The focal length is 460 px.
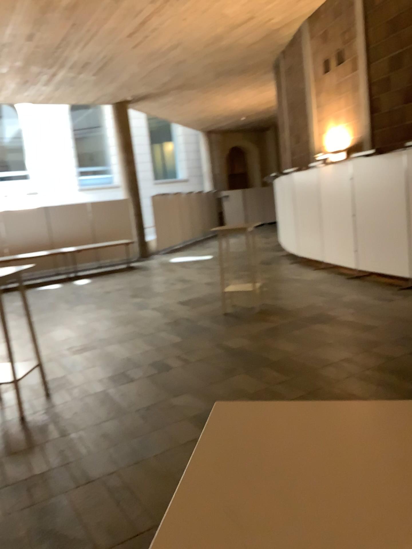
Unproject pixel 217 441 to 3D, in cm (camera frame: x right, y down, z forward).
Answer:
(2, 28, 75)

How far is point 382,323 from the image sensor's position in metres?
4.88

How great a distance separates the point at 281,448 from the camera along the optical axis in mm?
719

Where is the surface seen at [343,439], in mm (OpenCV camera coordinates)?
(216, 267, 720)

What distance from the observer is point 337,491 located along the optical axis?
60 cm

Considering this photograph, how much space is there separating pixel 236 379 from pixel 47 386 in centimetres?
174

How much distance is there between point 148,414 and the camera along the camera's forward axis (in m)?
3.57

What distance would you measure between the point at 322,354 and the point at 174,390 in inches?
56.1

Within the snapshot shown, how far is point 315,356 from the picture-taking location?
427 cm

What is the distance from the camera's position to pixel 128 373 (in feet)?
14.4

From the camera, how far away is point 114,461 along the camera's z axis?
115 inches

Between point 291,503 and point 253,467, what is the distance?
0.32 feet

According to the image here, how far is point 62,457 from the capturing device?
3.05m

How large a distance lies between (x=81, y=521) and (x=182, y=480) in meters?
2.08

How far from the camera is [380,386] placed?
3537 millimetres

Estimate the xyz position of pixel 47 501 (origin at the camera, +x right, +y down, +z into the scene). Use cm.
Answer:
(-88, 130, 257)
